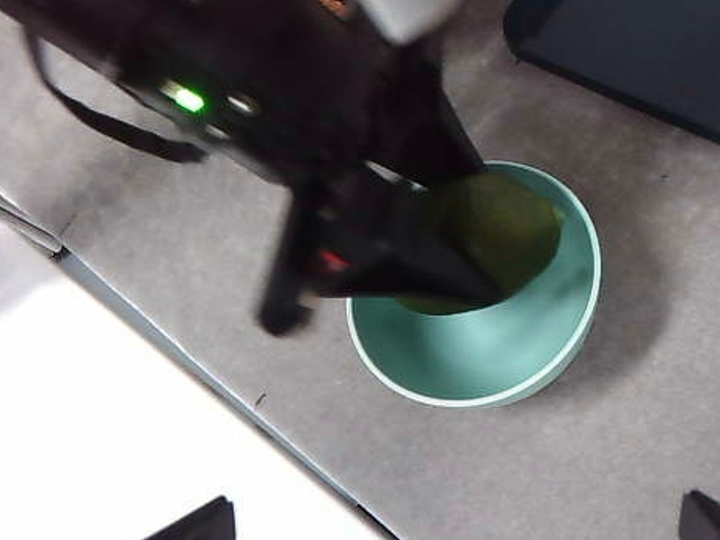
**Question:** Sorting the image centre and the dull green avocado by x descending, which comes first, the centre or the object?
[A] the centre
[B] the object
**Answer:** B

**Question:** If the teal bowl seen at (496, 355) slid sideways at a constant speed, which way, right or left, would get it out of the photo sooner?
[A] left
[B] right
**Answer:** B

